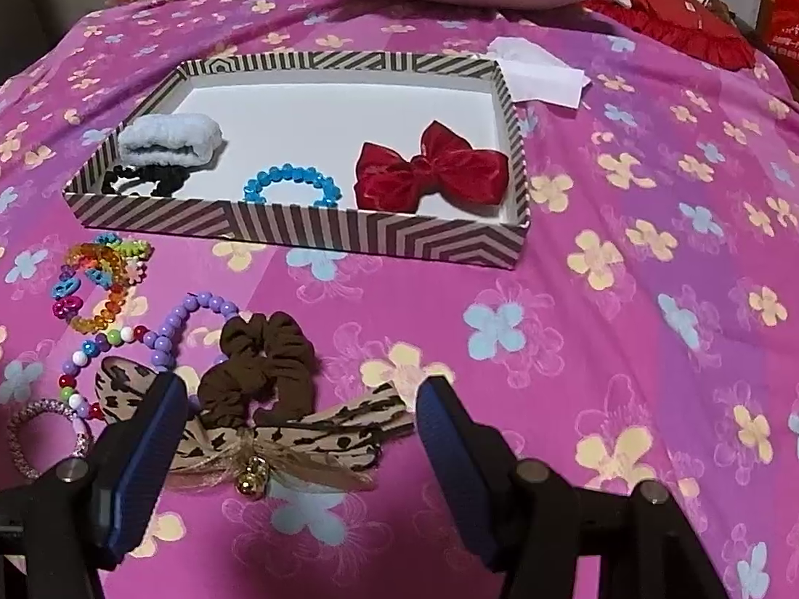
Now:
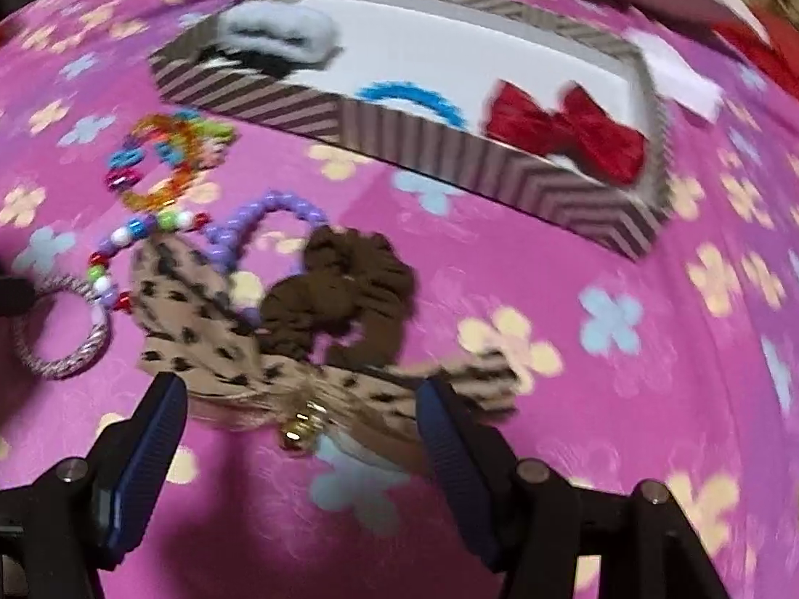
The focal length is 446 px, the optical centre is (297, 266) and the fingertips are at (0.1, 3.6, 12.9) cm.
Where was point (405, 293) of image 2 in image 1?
[306, 358]
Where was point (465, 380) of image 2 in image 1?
[364, 413]
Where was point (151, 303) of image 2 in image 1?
[116, 411]
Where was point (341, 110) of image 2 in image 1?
[230, 213]
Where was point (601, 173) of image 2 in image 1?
[466, 203]
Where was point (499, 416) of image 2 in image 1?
[397, 434]
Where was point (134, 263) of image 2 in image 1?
[95, 382]
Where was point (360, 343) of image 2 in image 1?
[277, 405]
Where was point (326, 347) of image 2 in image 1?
[255, 413]
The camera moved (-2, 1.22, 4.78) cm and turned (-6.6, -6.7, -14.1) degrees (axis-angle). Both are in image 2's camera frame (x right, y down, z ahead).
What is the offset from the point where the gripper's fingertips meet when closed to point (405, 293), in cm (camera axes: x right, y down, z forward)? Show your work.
Match in image 1: (306, 358)
Lens distortion: small
With the camera's turn undone = (306, 358) rotated by (6.6, 6.7, 14.1) degrees = (341, 312)
Shift in x = 341 - 405 = -64 px
Pixels from centre = 341 - 297 = 44 px
Depth = (focal length * move right - pixels from centre * move ahead) / shift = (446 * (-2) - 44 * 4.78) / (-64) = (-892 - 210.32) / (-64) = -1102.32 / (-64) = 17.2 cm
Right of the camera = (x - centre x) * depth / focal length = (405 - 297) * 17.2 / 446 = 4.2 cm
Down from the camera = (y - centre y) * depth / focal length = (293 - 266) * 17.2 / 446 = 1.0 cm
From the fingertips = (right, down, depth) - fingertips = (4.2, 1.0, 17.2) - (0.1, 3.6, 12.9) = (4.1, -2.6, 4.3) cm
Is that point where the fingertips would close? no
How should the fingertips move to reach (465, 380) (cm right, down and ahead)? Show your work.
Match in image 1: (364, 413)
Lens distortion: too large to triangulate
Depth by eye ~ 14.1 cm
Right of the camera ~ 5.8 cm
Down from the camera ~ 3.9 cm
From the fingertips = (right, down, depth) - fingertips = (5.8, 3.9, 14.1) - (0.1, 3.6, 12.9) = (5.7, 0.3, 1.2) cm
Is that point where the fingertips would close? no
